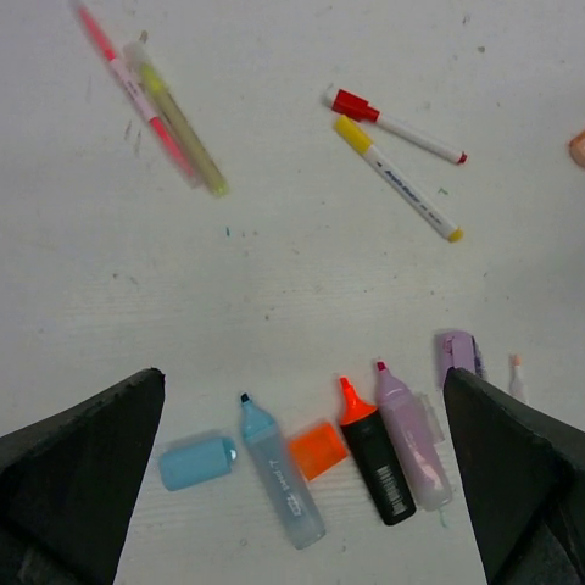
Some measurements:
| point-to-point distance the purple cap at x=460, y=356–the blue highlighter at x=282, y=477 | 14.0 centimetres |
| the blue highlighter at x=282, y=477 physical width | 2.2 centimetres |
| the blue highlighter at x=282, y=477 real-world length | 10.3 centimetres |
| closer to camera (the yellow-capped marker at x=401, y=179 vs the light blue cap at x=196, y=463) | The light blue cap |
| the orange cap at x=318, y=450 width (real) | 3.2 centimetres |
